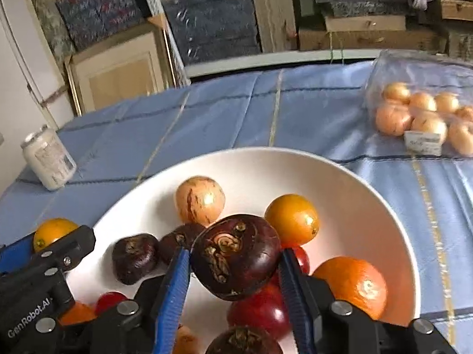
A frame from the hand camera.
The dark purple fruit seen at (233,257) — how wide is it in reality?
Somewhere near 4.0 cm.
